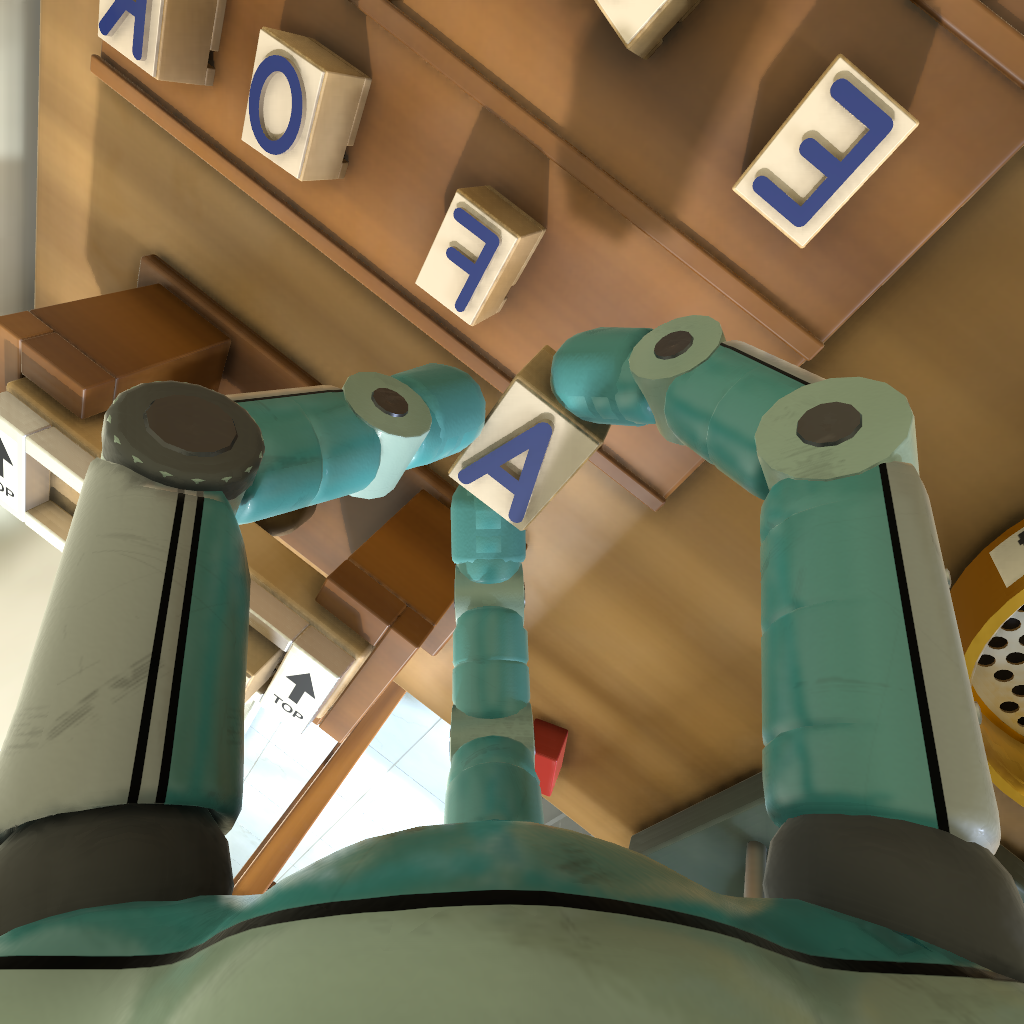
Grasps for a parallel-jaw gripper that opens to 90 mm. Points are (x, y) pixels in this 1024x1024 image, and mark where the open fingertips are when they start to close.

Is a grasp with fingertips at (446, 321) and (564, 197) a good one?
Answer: Yes

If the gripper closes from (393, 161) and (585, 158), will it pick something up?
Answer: No

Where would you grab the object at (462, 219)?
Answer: [[430, 207], [547, 297]]

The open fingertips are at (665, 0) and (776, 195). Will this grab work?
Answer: No

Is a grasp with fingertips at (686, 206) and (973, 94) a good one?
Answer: Yes

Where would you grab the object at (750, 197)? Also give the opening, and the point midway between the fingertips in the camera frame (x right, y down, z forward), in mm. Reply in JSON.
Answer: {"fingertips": [[746, 94], [887, 217]], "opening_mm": 45, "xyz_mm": [73, -85, 144]}

